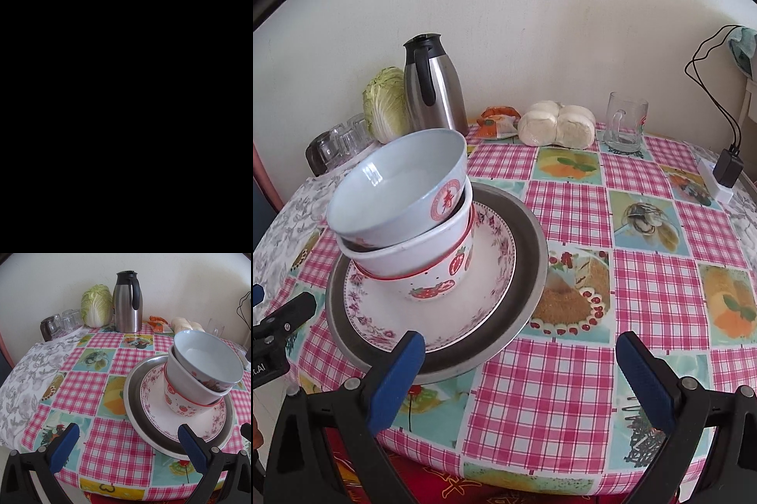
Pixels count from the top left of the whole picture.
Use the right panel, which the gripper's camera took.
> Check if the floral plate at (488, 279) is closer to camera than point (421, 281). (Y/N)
N
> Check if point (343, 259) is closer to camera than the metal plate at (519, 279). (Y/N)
N
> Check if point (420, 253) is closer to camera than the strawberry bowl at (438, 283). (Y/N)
Y
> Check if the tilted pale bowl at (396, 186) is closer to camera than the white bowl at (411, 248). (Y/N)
N
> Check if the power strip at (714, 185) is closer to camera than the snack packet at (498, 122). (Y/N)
Y
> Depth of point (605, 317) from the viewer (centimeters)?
Point (605, 317) appears at a camera distance of 22.1 cm.
